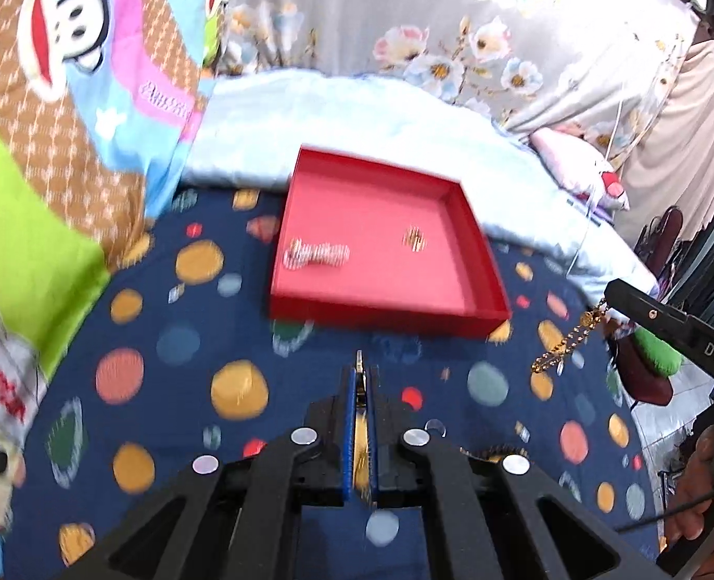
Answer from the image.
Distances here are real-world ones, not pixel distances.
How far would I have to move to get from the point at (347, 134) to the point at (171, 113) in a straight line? 34.6 cm
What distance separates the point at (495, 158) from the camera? 84.0 cm
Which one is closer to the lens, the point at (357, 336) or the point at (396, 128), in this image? The point at (357, 336)
